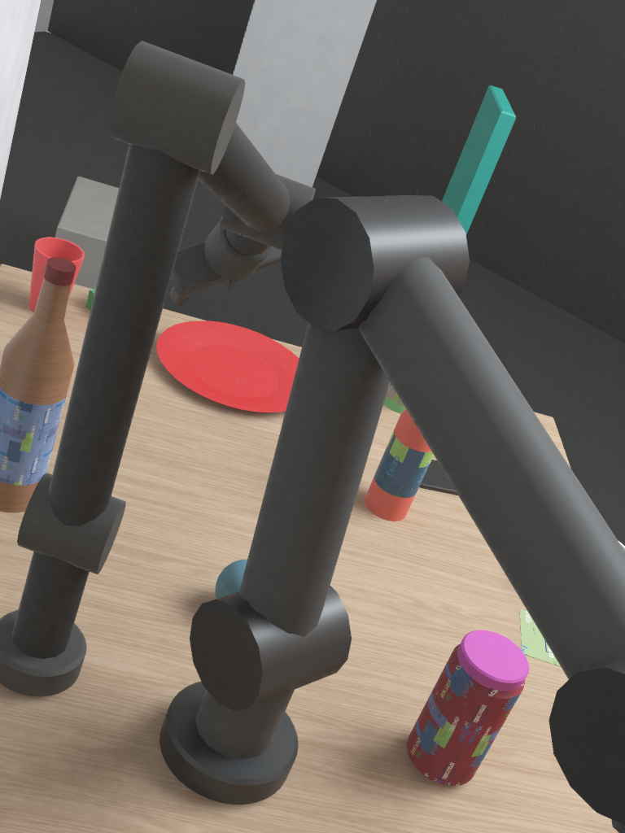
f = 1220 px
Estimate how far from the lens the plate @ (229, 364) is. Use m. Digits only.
1.81
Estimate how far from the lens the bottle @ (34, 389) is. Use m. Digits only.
1.29
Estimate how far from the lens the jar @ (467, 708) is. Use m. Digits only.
1.19
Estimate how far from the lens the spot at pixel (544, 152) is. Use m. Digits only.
4.74
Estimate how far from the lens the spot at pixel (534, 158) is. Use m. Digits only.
4.76
